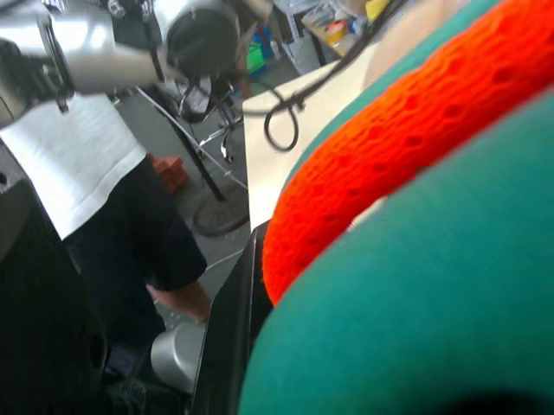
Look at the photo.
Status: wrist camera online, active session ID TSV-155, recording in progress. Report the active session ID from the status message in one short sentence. The active session ID is TSV-155.
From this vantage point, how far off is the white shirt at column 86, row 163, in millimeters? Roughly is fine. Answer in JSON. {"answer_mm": 602}
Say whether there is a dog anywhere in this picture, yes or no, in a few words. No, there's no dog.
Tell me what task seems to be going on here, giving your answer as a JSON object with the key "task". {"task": "unclear; a robot arm is in a workshop or lab with soft green and orange material close to the camera"}
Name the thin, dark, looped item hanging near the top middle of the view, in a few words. A black cable.
